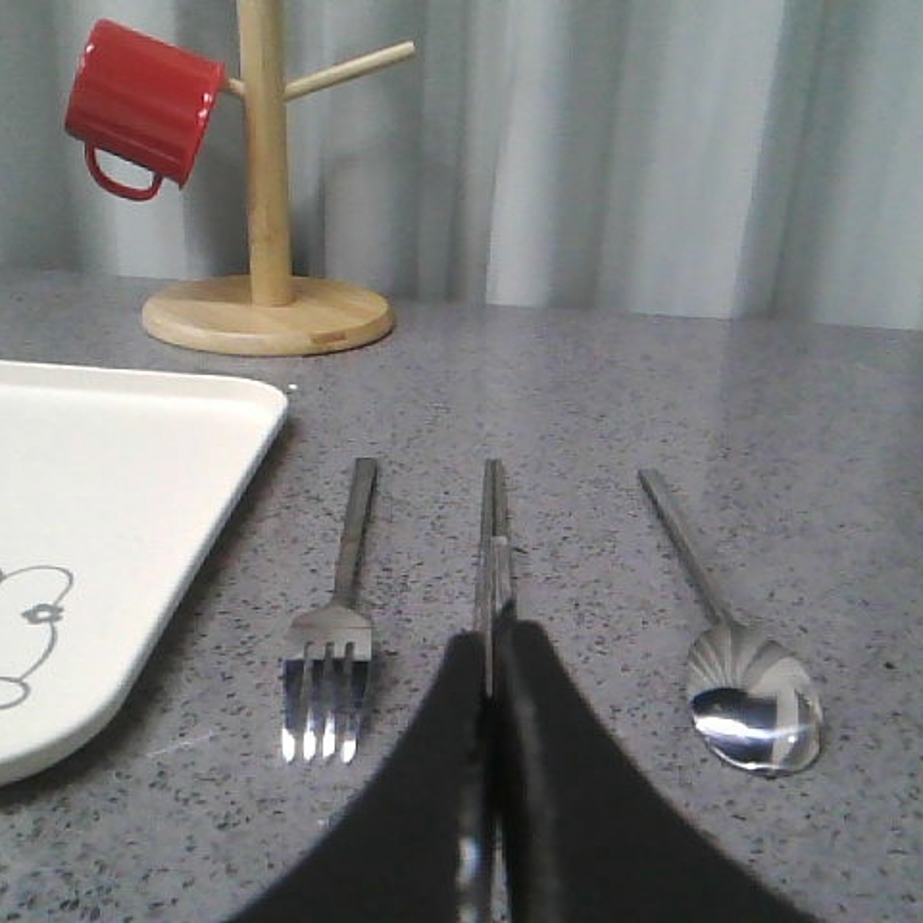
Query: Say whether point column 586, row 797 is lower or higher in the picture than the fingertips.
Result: lower
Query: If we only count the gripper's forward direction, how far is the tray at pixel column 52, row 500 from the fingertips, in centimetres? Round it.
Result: about 22cm
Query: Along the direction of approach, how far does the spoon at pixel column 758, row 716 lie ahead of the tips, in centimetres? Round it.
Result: about 11cm
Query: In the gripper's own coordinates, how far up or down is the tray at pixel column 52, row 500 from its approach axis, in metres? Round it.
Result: down 0.07m
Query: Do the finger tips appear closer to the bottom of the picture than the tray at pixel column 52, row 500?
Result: yes
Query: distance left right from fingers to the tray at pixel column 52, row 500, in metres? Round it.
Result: left 0.16m
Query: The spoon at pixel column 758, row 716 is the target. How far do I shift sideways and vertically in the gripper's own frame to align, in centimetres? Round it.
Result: right 7cm; down 9cm
